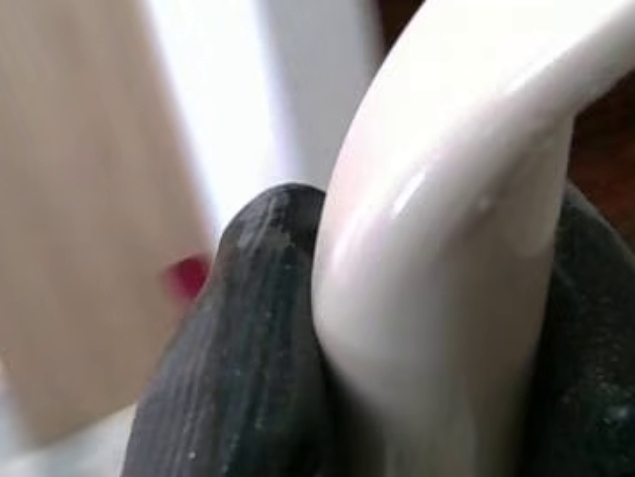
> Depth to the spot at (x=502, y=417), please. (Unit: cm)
6.5 cm.
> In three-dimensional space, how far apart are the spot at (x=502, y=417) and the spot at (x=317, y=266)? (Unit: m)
It's about 0.022 m.
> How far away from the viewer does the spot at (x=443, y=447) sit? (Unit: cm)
Estimated at 6.6 cm.
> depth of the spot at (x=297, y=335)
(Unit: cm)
About 6.2 cm from the camera.
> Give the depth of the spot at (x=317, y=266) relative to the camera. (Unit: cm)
The camera is 6.4 cm from the spot at (x=317, y=266).
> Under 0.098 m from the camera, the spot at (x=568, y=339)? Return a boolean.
true
